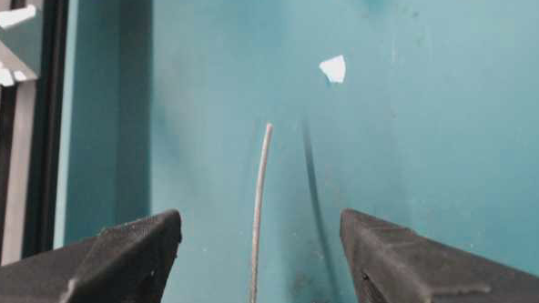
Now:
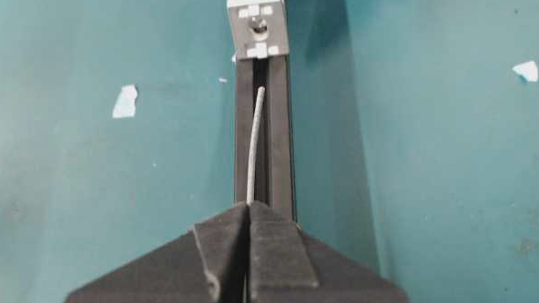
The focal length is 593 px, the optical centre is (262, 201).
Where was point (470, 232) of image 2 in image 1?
[246, 266]
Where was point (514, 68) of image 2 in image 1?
[321, 65]
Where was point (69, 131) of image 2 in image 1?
out of view
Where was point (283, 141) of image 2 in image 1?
[22, 191]
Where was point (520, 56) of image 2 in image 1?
[327, 49]
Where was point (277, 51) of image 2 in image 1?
[24, 76]
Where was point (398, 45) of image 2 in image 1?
[200, 34]
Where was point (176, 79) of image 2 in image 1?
out of view
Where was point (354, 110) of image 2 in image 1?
[145, 119]
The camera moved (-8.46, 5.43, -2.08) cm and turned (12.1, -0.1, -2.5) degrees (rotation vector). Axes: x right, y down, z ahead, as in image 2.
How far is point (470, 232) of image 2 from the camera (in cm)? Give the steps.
Same point in image 1: (246, 266)
Lens distortion: small
Without the rotation = (246, 266) rotated by (-12.1, 0.1, 2.5) degrees = (241, 397)
Shift in x = 241 - 470 = -229 px
Pixels from centre = 241 - 262 = -21 px
Depth = (focal length · move right - pixels from centre · move ahead) / shift = (593 · (-8.46) - (-21) · (-2.08)) / (-229) = (-5016.78 - 43.68) / (-229) = -5060.46 / (-229) = 22.1 cm
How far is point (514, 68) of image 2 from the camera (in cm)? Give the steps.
Same point in image 1: (321, 65)
Lens distortion: small
Without the rotation = (321, 65) rotated by (-12.1, 0.1, 2.5) degrees = (324, 195)
Shift in x = 324 - 514 = -190 px
Pixels from centre = 324 - 262 = 62 px
Depth = (focal length · move right - pixels from centre · move ahead) / shift = (593 · (-8.46) - 62 · (-2.08)) / (-190) = (-5016.78 - (-128.96)) / (-190) = -4887.82 / (-190) = 25.7 cm
